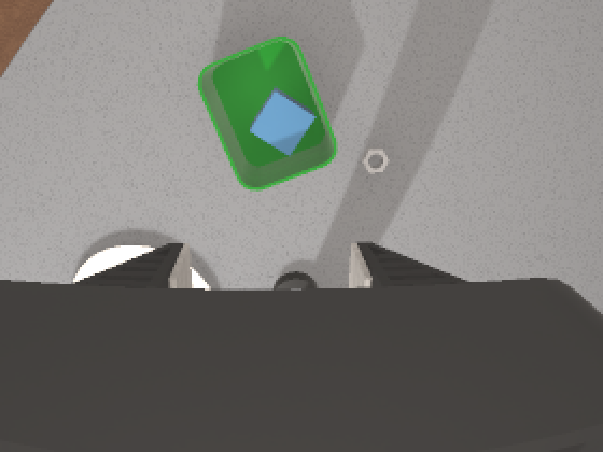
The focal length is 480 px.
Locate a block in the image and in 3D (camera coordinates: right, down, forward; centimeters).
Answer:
(281, 121), at (-1.9, -10.1, 45.3)

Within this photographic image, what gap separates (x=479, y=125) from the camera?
0.515 meters

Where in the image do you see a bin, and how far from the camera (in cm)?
(244, 102), 48.9 cm

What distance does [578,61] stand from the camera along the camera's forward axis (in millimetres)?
491

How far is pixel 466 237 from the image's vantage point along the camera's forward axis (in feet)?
1.859

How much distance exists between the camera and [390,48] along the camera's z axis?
1.571 ft

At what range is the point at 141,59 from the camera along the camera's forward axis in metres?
0.467

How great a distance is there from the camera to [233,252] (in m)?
0.557

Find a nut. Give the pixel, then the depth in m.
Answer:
(371, 151), 0.506 m
